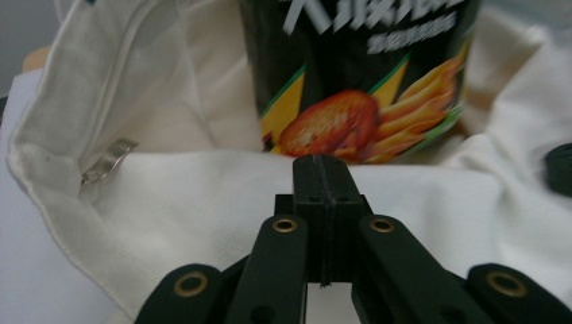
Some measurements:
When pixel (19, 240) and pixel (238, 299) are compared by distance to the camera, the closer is pixel (238, 299).
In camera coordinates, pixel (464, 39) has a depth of 132 millimetres.
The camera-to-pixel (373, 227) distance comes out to 71 millimetres.
